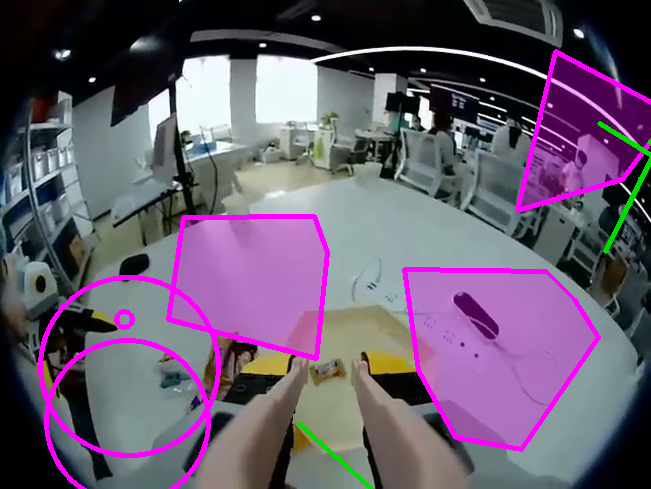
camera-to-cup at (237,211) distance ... 500 mm
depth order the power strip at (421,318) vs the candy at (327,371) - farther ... The power strip
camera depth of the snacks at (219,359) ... 235 mm
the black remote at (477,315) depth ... 314 mm
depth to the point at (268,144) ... 4213 mm
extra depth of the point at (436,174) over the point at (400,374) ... 1472 mm
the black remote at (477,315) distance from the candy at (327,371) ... 285 mm
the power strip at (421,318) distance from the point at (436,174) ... 1615 mm
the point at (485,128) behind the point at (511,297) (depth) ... 3498 mm
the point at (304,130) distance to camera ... 3849 mm
